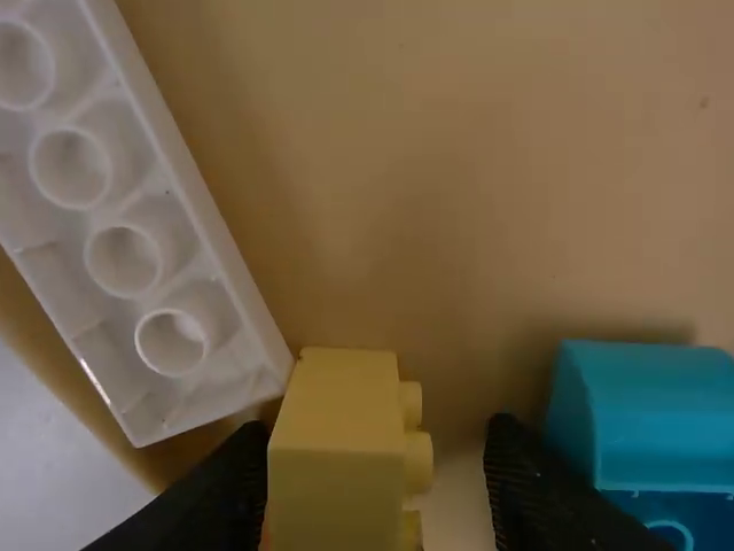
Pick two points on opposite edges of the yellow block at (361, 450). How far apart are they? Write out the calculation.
True span: about 2.5 cm
Edge pixels: (269, 447), (432, 453)
Apparent span = sqrt((432 - 269)^2 + (453 - 447)^2) = 163 px
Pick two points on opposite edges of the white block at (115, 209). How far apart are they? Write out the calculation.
True span: about 3.3 cm
Edge pixels: (14, 261), (196, 169)
Apparent span = sqrt((196 - 14)^2 + (261 - 169)^2) = 204 px
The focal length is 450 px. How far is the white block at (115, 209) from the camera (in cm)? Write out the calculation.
Distance = focal length * true span / apparent span = 450 * 3.3 / 204 = 7.3 cm
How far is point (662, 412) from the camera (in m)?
0.075
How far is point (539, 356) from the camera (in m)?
0.093
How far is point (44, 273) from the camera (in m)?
0.075
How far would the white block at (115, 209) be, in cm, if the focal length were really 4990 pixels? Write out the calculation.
Distance = focal length * true span / apparent span = 4990 * 3.3 / 204 = 80.7 cm
